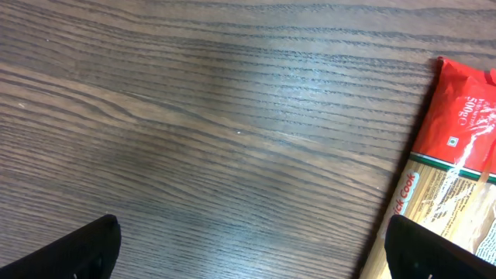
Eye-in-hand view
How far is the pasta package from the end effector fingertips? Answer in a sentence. The pasta package lies roughly 14.9 cm from the fingertips.
